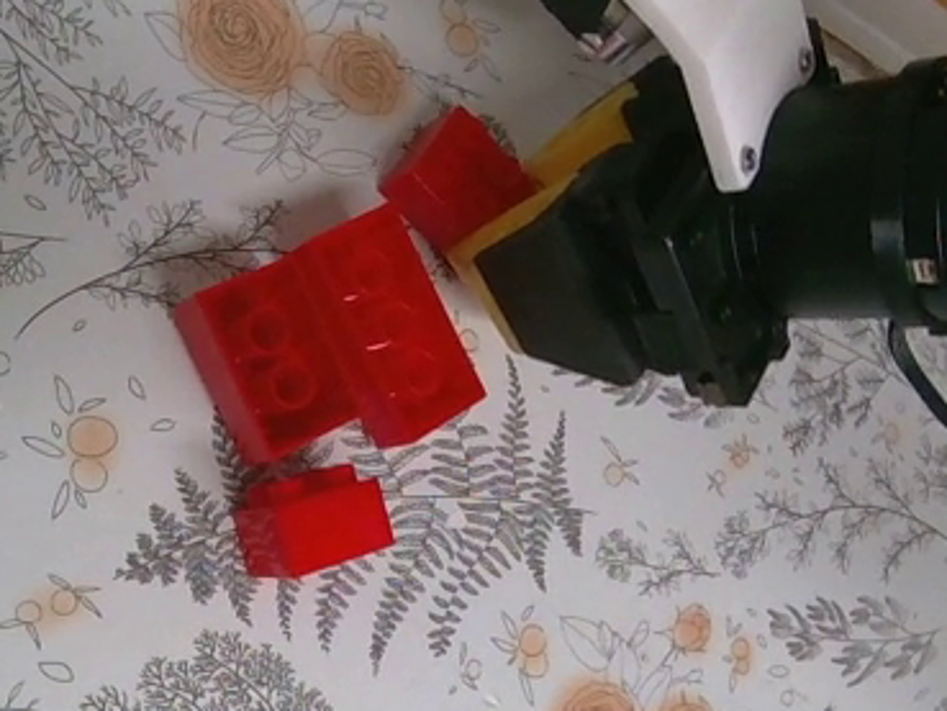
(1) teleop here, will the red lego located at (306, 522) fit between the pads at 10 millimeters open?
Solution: no
